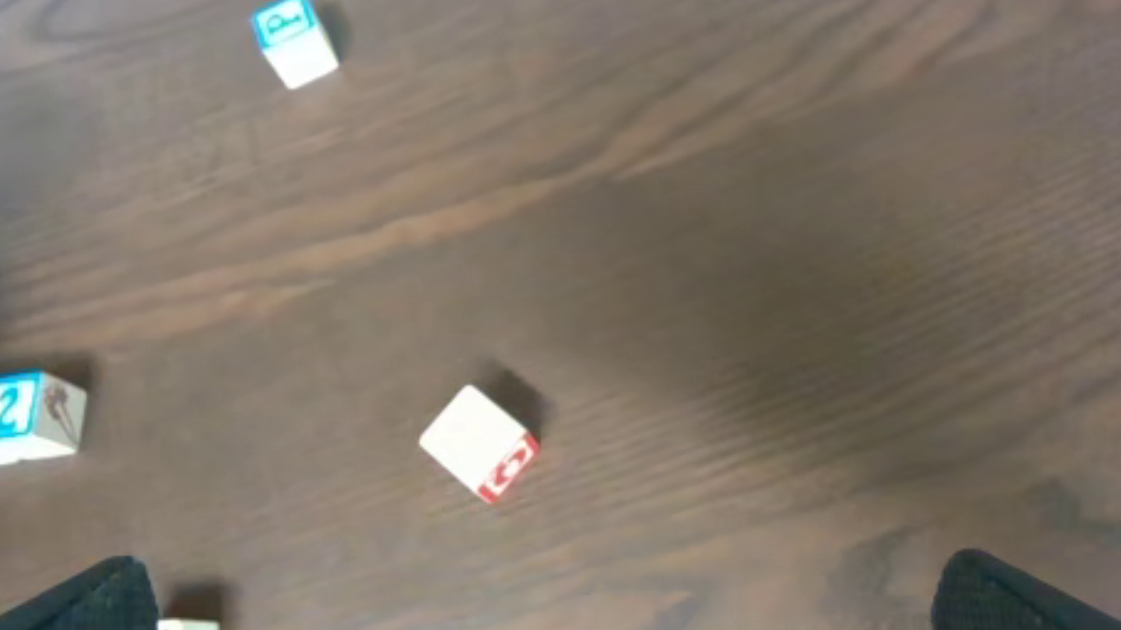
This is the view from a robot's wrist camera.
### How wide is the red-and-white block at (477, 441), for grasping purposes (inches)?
Just about 1.5 in.

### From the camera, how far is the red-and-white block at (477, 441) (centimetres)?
Close to 30.0 cm.

